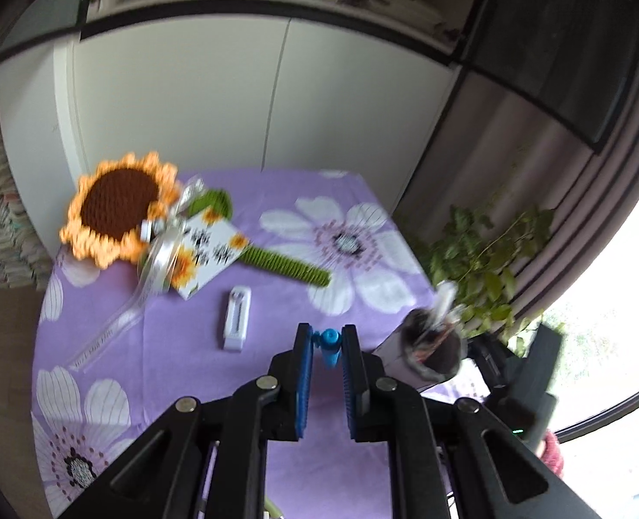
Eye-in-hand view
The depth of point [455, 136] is 758 mm.
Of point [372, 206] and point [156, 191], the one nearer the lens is point [156, 191].
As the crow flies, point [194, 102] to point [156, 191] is 334 mm.
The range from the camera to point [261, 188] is 462 mm.
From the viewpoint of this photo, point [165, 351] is 243 mm away.
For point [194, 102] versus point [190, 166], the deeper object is point [190, 166].
